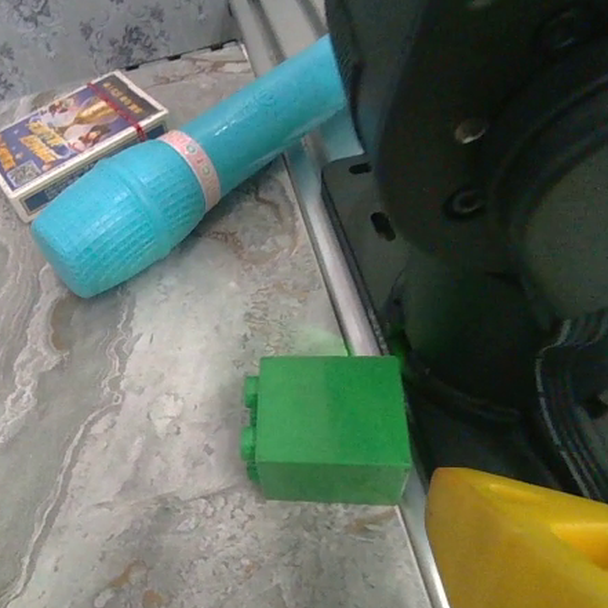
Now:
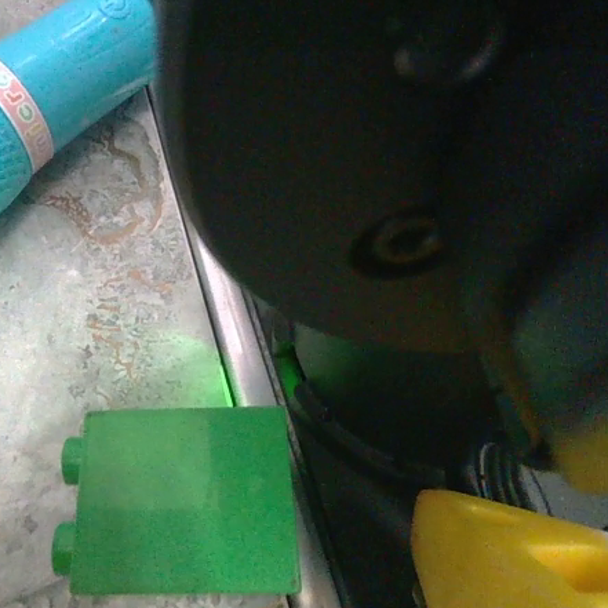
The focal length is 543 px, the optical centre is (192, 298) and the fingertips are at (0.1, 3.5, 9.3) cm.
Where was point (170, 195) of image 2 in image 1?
[303, 230]
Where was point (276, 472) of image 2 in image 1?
[393, 397]
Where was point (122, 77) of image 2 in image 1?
[269, 146]
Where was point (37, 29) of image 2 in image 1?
[213, 115]
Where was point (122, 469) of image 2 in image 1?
[286, 394]
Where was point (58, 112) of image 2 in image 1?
[226, 170]
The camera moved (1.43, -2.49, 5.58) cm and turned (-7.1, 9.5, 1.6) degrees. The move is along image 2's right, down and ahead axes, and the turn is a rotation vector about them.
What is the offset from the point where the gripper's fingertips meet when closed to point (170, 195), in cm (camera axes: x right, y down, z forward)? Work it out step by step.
Match in image 1: (303, 230)
Lens distortion: small
Without the rotation = (303, 230) rotated by (7.1, -9.5, -1.6) degrees = (210, 160)
Shift in x = 210 - 170 = 40 px
Pixels from centre = 210 - 192 = 18 px
Depth = (focal length × move right - pixels from centre × move ahead) / shift = (543 × 1.43 - 18 × 5.58) / 40 = (776.49 - 100.44) / 40 = 676.05 / 40 = 16.9 cm
Right of the camera = (x - centre x) × depth / focal length = (170 - 192) × 16.9 / 543 = -0.7 cm
Down from the camera = (y - centre y) × depth / focal length = (195 - 298) × 16.9 / 543 = -3.2 cm
Offset = (right, down, depth) - fingertips = (-0.7, -3.2, 16.9) - (0.1, 3.5, 9.3) = (-0.8, -6.7, 7.6) cm
Would the fingertips close on that exact spot? no
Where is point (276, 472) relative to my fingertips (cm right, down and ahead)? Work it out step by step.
Match in image 1: (393, 397)
Lens distortion: small
Without the rotation = (393, 397) rotated by (7.1, -9.5, -1.6) degrees = (295, 322)
Shift in y = 322 - 472 = -150 px
Pixels from centre = 322 - 298 = 24 px
Depth = (focal length × move down - pixels from centre × move ahead) / shift = (543 × (-2.49) - 24 × 5.58) / (-150) = (-1352.07 - 133.92) / (-150) = -1485.99 / (-150) = 9.9 cm
Right of the camera = (x - centre x) × depth / focal length = (276 - 192) × 9.9 / 543 = 1.5 cm
Down from the camera = (y - centre y) × depth / focal length = (472 - 298) × 9.9 / 543 = 3.2 cm
Offset = (right, down, depth) - fingertips = (1.5, 3.2, 9.9) - (0.1, 3.5, 9.3) = (1.4, -0.3, 0.6) cm
Would the fingertips close on that exact spot? maybe
